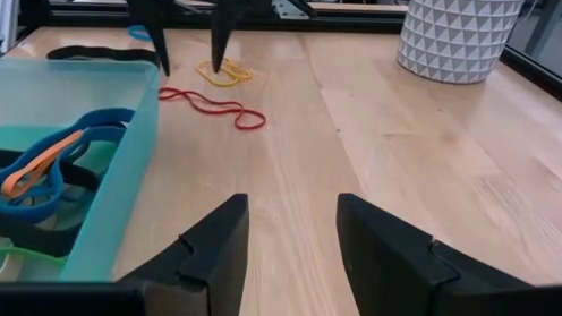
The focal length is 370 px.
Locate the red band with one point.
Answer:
(214, 107)

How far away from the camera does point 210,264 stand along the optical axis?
0.210ft

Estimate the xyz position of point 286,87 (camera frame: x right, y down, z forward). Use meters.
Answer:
(0.006, -0.086, 0.450)

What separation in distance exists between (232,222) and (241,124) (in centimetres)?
30.0

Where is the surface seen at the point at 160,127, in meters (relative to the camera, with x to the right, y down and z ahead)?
(-0.122, -0.031, 0.362)

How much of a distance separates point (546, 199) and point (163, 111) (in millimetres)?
363

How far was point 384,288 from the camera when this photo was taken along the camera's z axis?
7.8 cm

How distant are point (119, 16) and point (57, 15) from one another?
0.327ft

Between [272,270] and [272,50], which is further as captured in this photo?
[272,50]

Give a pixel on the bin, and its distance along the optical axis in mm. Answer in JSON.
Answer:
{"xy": [118, 120], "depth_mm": 313}

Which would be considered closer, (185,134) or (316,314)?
(316,314)

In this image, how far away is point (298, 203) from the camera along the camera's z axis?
0.29 m

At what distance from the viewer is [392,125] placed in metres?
0.40

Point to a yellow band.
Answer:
(223,73)

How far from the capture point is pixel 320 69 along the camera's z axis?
19.69 inches

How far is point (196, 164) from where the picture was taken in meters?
0.32

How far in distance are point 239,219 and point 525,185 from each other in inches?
13.16

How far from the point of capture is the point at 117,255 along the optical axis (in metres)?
0.24

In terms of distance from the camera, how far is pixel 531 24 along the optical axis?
111.05 inches

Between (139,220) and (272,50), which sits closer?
(139,220)
